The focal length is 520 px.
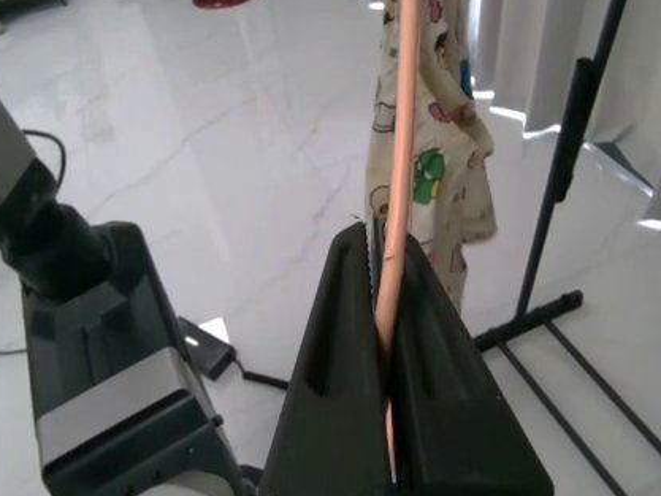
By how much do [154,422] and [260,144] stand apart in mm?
1638

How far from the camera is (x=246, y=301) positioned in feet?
4.86

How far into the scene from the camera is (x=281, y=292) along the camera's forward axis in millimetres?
1489

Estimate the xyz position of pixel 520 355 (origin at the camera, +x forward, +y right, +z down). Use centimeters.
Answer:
(127.5, 47.7, 27.0)

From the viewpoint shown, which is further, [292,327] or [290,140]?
[290,140]

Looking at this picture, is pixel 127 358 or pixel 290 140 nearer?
pixel 127 358

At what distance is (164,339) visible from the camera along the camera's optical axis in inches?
19.30

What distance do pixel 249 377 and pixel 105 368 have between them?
2.826 feet

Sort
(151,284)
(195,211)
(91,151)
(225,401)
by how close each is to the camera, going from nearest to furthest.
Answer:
1. (151,284)
2. (225,401)
3. (195,211)
4. (91,151)

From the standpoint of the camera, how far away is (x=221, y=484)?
409 millimetres

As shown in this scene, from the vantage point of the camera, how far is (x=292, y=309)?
1.44 m

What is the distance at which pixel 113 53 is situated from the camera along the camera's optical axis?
2.71 metres

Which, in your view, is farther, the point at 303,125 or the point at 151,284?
the point at 303,125

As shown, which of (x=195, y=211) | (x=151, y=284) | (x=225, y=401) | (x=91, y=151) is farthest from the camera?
(x=91, y=151)

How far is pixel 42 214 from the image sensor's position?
1.578 feet

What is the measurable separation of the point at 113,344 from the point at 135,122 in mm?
1937

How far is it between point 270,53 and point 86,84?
929mm

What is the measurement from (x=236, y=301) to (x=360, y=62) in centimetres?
132.4

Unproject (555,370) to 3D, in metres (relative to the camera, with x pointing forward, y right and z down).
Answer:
(1.236, 0.548, 0.297)

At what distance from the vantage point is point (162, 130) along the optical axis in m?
2.15

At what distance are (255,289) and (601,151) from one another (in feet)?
4.05

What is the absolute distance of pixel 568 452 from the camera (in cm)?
110.3

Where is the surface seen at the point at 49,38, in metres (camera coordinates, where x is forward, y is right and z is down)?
(2.956, -1.636, -1.221)
